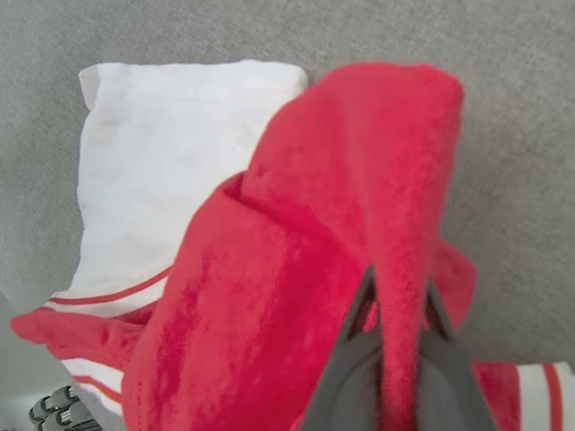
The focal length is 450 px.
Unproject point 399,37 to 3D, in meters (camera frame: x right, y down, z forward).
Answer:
(0.044, -0.070, 0.175)

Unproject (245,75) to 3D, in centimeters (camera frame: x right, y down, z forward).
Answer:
(-1.7, -6.2, 21.0)

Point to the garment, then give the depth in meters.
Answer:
(246, 287), 0.144 meters

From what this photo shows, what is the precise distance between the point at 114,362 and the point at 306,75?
0.469ft

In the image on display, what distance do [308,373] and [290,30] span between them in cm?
14.7

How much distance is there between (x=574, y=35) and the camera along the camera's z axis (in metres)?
0.14

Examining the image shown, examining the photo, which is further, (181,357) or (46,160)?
(46,160)

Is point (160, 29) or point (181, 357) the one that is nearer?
point (181, 357)

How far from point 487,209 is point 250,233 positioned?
0.260 feet

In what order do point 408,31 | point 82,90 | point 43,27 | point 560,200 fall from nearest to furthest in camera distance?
point 560,200
point 408,31
point 82,90
point 43,27

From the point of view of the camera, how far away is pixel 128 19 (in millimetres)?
267

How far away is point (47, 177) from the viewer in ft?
0.95

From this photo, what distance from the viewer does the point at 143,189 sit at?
23.6 cm

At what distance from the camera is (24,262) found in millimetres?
298

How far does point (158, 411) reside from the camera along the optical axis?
0.16m

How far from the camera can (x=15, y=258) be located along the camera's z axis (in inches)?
11.99

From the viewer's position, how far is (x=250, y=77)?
0.683 feet

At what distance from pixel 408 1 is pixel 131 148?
0.15 m
